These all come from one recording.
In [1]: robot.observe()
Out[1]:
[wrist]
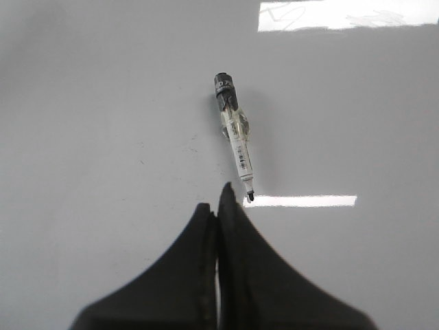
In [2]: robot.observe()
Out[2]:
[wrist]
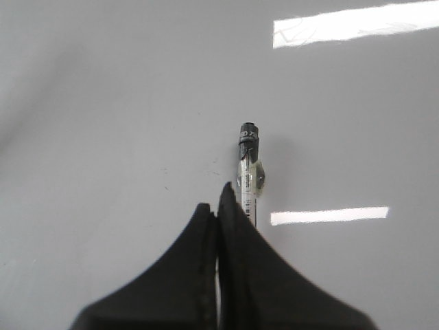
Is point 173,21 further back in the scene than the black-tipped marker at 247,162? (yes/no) yes
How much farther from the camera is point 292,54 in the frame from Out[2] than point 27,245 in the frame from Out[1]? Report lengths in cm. 5.9cm
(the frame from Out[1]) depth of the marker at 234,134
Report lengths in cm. ~34.3cm
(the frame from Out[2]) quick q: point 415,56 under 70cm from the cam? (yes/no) yes
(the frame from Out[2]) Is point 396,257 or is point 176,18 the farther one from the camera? point 176,18
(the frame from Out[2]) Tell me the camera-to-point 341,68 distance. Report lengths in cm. ~39.3cm
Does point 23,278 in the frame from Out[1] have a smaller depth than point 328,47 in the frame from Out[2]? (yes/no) yes
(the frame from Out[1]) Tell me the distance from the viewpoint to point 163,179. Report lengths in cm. ~35.8cm
